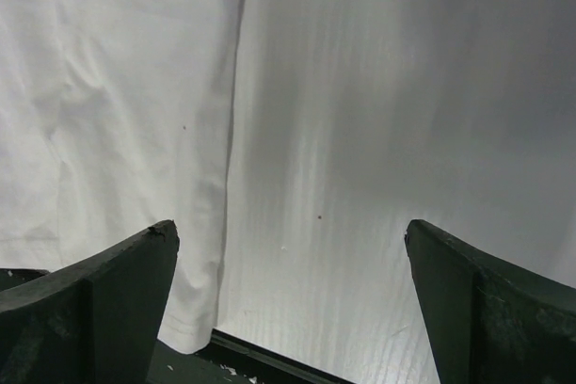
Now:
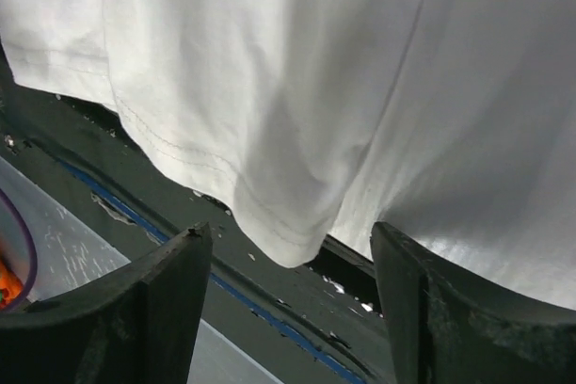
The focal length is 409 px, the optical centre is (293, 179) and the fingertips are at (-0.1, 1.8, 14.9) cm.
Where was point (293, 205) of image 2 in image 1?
[185, 309]
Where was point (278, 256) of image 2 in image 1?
[179, 346]
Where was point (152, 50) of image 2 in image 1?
[88, 227]
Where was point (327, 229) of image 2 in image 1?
[211, 323]
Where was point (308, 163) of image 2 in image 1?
[186, 273]
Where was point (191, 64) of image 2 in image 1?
[112, 232]
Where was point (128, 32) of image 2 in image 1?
[72, 219]
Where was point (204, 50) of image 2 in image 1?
[120, 222]
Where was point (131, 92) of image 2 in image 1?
[74, 256]
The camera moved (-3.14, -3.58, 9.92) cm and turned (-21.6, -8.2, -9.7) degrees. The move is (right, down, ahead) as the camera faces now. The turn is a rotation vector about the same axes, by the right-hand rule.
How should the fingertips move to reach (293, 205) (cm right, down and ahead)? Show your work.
In image 1: (185, 309)
Lens distortion: small
With the camera's turn undone = (185, 309) rotated by (21.6, 8.2, 9.7) degrees = (243, 136)
Parallax in y = 136 − 205 = -69 px
Pixels from centre = 136 − 179 = -43 px
Depth = (focal length × move down − pixels from centre × move ahead) ÷ parallax = (409 × (-3.58) − (-43) × 9.92) ÷ (-69) = (-1464.22 − (-426.56)) ÷ (-69) = -1037.66 ÷ (-69) = 15.0 cm
Right of the camera = (x − centre x) × depth ÷ focal length = (293 − 293) × 15.0 ÷ 409 = 0.0 cm
Down from the camera = (y − centre y) × depth ÷ focal length = (205 − 179) × 15.0 ÷ 409 = 1.0 cm
From the fingertips = (right, down, depth) − fingertips = (0.0, 1.0, 15.0) − (-0.1, 1.8, 14.9) = (0.1, -0.8, 0.1) cm
Would the fingertips close on that exact spot? maybe
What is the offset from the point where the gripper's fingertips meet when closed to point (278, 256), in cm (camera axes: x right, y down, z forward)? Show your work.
In image 1: (179, 346)
Lens distortion: small
With the camera's turn undone = (179, 346) rotated by (21.6, 8.2, 9.7) degrees = (234, 167)
Parallax in y = 167 − 256 = -89 px
Pixels from centre = 167 − 179 = -12 px
Depth = (focal length × move down − pixels from centre × move ahead) ÷ parallax = (409 × (-3.58) − (-12) × 9.92) ÷ (-89) = (-1464.22 − (-119.04)) ÷ (-89) = -1345.18 ÷ (-89) = 15.1 cm
Right of the camera = (x − centre x) × depth ÷ focal length = (278 − 293) × 15.1 ÷ 409 = -0.6 cm
Down from the camera = (y − centre y) × depth ÷ focal length = (256 − 179) × 15.1 ÷ 409 = 2.8 cm
From the fingertips = (right, down, depth) − fingertips = (-0.6, 2.8, 15.1) − (-0.1, 1.8, 14.9) = (-0.5, 1.0, 0.2) cm
Would the fingertips close on that exact spot? yes
